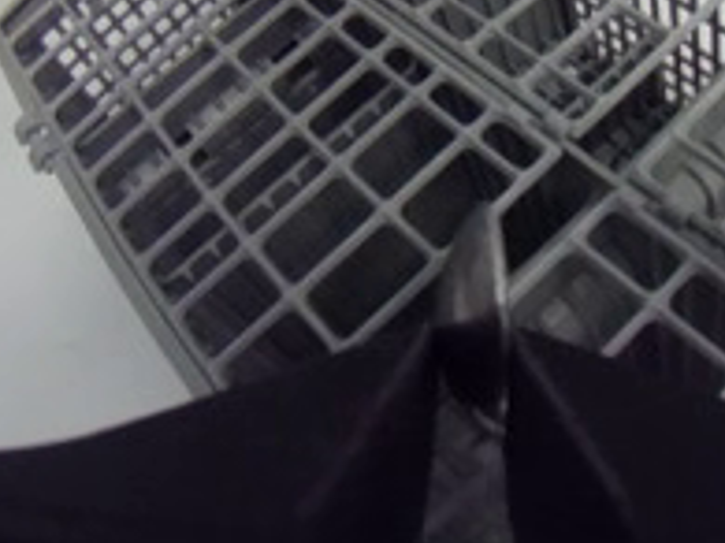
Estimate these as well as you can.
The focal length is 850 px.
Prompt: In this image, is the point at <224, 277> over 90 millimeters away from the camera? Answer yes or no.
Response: yes

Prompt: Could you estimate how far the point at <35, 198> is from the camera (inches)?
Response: 13.9 inches

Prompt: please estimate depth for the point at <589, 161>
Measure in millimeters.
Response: 131 millimeters

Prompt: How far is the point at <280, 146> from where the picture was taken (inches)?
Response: 6.2 inches

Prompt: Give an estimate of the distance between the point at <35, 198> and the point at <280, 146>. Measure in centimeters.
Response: 23.5 centimeters

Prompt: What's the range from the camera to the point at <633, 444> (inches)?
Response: 2.3 inches

